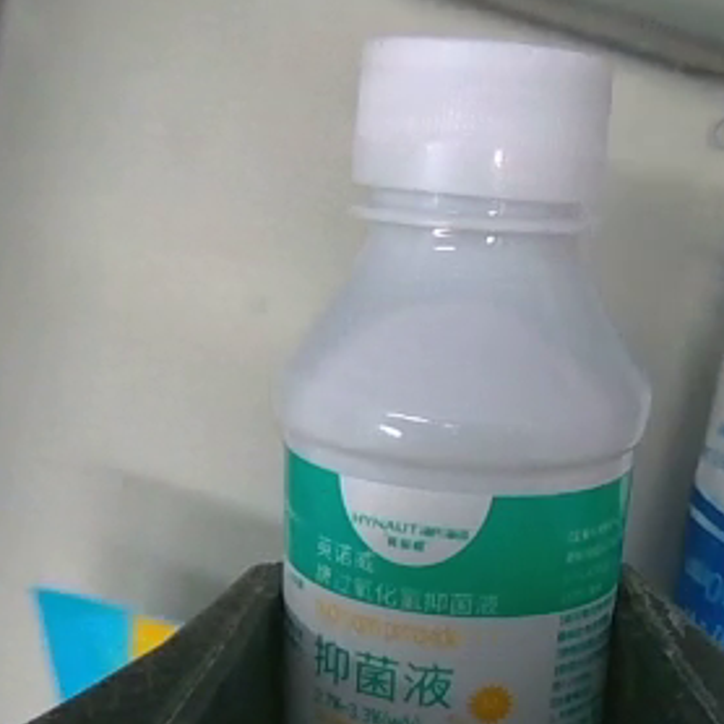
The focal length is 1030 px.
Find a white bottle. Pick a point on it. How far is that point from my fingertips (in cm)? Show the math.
Where the fingertips would meet: pixel (446, 587), depth ≈ 14.9 cm
White bottle: pixel (467, 397), depth ≈ 10.5 cm
Forward = object depth − fingertip depth = 10.5 − 14.9 = -4.4 cm
Right of the fingertips ≈ 0.3 cm
Down from the fingertips ≈ -2.5 cm
Total distance = √(forward² + right² + down²) = √((-4.4)² + 0.3² + (-2.5)²) = 5.1 cm
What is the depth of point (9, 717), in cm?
22.9
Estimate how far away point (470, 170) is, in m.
0.105
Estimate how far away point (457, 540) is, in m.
0.107
